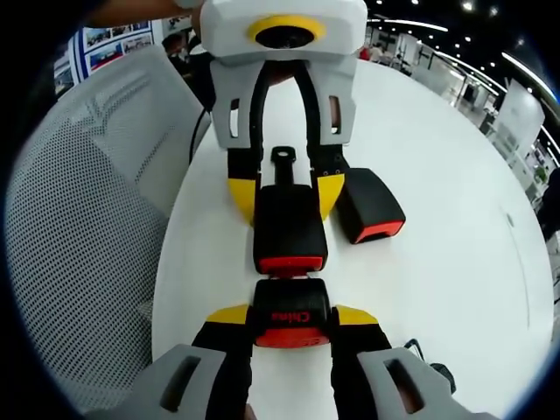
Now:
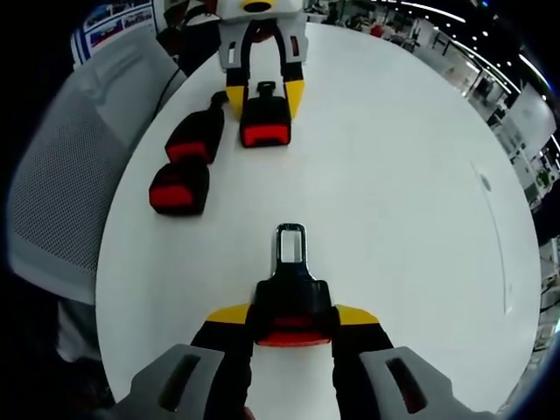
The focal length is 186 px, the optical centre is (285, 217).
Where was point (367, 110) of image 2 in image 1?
[427, 172]
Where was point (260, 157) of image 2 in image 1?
[366, 254]
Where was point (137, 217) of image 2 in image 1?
hidden
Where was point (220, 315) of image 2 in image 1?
on the gripper
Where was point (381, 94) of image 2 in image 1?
[427, 146]
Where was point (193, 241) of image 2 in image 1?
[316, 370]
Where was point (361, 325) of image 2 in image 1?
on the gripper
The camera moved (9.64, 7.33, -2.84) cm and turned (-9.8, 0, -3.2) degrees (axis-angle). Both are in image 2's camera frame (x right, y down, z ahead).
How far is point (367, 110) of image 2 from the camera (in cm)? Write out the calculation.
In image 1: (427, 172)
Lens distortion: too large to triangulate
Depth by eye ≈ 23.4 cm
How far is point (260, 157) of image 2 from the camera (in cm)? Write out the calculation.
In image 1: (366, 254)
Lens distortion: too large to triangulate
Depth by eye ≈ 18.4 cm
